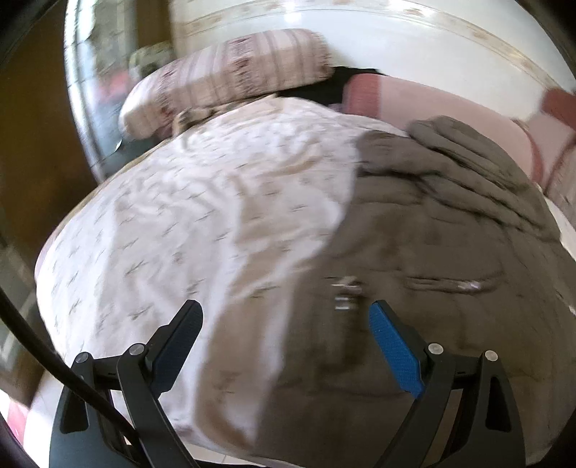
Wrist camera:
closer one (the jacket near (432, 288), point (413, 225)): jacket near (432, 288)
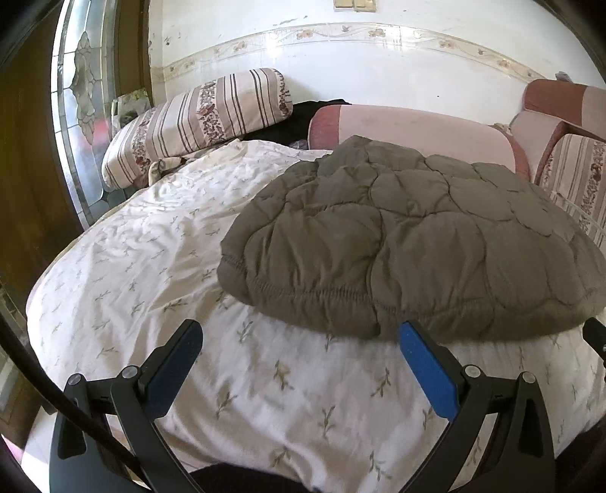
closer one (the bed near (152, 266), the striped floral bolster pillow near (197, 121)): bed
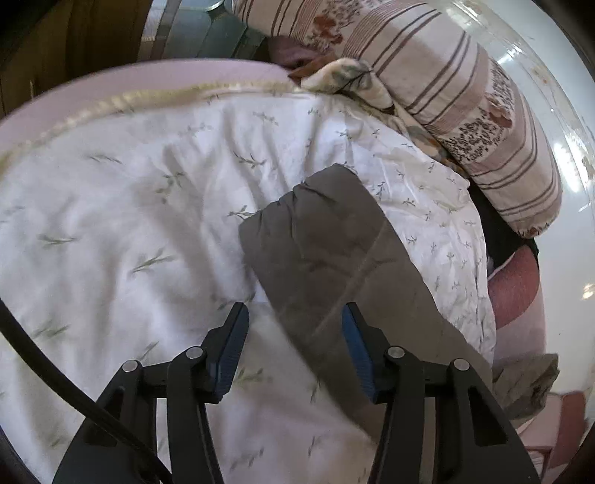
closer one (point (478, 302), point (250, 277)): point (250, 277)
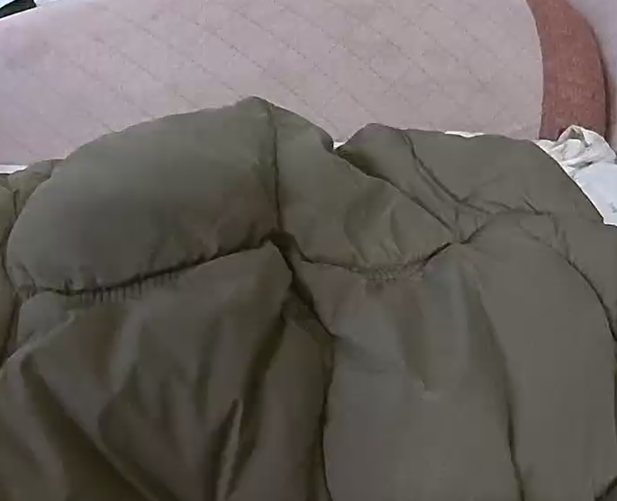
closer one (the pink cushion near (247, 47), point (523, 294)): point (523, 294)
